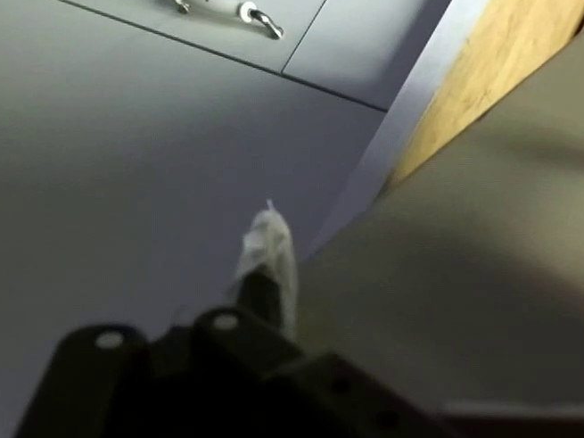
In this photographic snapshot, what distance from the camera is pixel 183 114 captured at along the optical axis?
58.5 centimetres

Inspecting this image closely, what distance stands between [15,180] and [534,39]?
49.7 cm

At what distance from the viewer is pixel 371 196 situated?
0.449 metres

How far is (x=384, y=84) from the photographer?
1.659ft

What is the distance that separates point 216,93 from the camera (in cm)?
57.8

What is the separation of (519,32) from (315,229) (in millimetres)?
232

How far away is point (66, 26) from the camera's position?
69.1 centimetres

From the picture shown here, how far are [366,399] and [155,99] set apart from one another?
0.550 metres

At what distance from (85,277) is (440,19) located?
36.4 centimetres

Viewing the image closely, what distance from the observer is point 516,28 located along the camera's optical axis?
51.4 centimetres

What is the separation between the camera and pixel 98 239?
581mm

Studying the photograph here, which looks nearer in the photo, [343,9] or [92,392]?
[92,392]

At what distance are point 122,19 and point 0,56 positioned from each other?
16.1cm

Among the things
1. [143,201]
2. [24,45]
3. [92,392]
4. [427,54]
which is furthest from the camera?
[24,45]

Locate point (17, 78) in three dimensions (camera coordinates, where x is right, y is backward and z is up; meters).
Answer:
(-0.286, -0.697, 0.147)

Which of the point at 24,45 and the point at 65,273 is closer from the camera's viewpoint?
the point at 65,273

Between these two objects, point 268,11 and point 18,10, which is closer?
point 268,11

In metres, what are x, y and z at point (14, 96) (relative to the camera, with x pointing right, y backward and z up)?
(-0.284, -0.688, 0.126)

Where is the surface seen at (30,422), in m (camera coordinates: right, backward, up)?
(-0.035, -0.091, -0.027)

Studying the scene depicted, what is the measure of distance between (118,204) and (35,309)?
0.381ft

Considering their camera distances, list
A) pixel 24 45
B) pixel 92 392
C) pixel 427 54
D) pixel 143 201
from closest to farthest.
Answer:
pixel 92 392, pixel 427 54, pixel 143 201, pixel 24 45

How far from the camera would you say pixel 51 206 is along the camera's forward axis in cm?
61.5

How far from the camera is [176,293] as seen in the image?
53.2 cm
